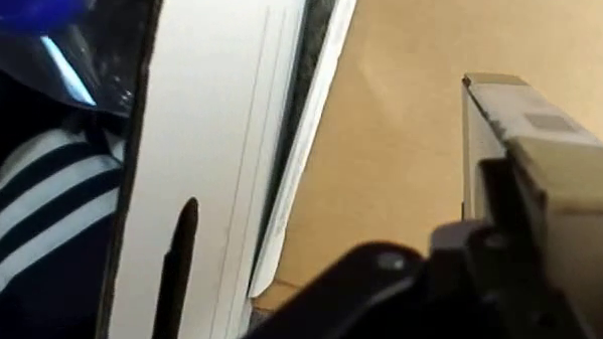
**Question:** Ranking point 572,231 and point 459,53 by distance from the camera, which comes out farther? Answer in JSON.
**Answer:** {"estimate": "point 459,53"}

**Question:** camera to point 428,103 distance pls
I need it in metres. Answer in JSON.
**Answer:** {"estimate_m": 0.483}

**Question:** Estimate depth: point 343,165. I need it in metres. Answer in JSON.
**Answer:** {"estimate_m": 0.505}

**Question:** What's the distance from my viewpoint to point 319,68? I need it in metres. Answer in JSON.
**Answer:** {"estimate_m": 0.467}

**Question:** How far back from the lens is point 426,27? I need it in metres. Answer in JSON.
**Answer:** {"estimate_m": 0.476}

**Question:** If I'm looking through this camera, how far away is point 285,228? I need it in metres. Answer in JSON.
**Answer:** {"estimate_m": 0.518}

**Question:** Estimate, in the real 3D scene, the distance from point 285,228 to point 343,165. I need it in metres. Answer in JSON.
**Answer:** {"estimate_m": 0.060}

